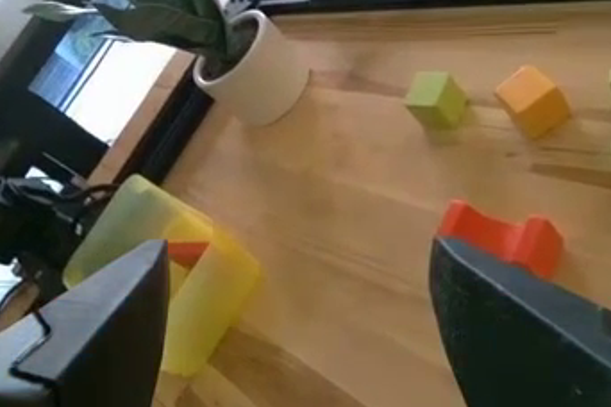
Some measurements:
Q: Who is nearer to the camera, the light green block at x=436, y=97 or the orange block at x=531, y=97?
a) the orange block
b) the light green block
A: a)
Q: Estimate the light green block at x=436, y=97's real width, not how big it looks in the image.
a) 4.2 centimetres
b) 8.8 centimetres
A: a)
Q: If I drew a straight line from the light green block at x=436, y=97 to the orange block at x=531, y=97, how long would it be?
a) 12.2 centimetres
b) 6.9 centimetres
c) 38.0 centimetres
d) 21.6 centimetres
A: b)
